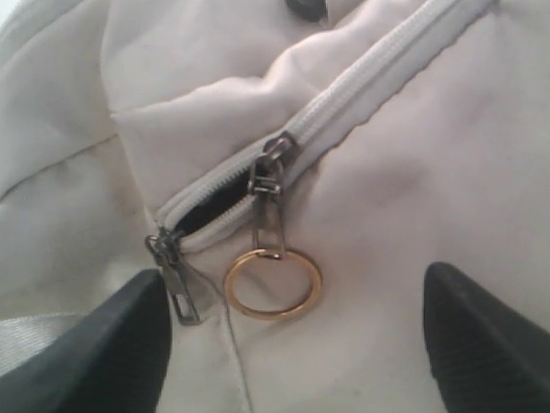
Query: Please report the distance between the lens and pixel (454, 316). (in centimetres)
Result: I'd estimate 9.5 centimetres.
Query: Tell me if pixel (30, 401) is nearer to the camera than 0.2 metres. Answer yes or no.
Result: yes
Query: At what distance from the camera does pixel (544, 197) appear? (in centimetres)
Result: Somewhere near 14.7 centimetres.
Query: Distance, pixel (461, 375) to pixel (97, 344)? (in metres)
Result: They're about 0.057 metres apart.
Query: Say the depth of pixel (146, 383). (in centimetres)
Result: It's 8.6 centimetres away.
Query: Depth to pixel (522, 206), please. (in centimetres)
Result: Close to 14.6 centimetres.
